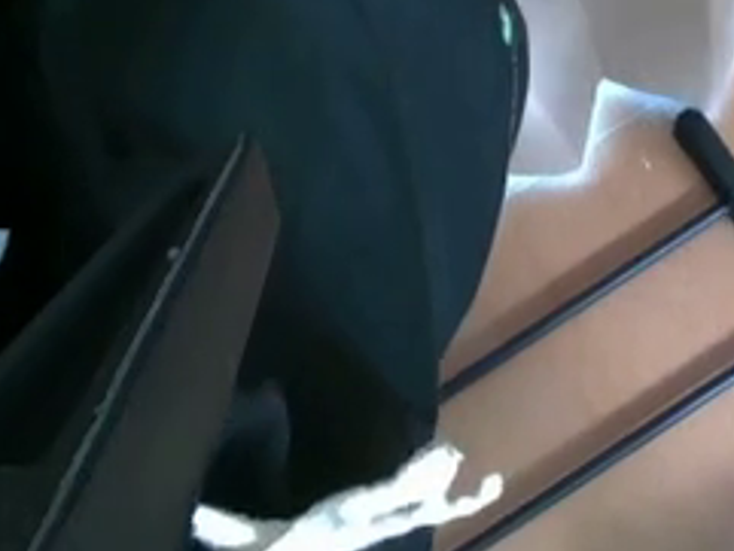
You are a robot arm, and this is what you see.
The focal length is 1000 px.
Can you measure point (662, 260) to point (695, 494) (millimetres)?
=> about 269 mm
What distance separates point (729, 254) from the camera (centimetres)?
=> about 110.2 cm
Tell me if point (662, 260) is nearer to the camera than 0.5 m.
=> no
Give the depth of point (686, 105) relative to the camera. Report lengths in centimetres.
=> about 113.1 cm
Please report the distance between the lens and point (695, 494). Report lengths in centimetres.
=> about 107.3 cm
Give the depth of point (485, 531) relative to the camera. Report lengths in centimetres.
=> about 113.6 cm
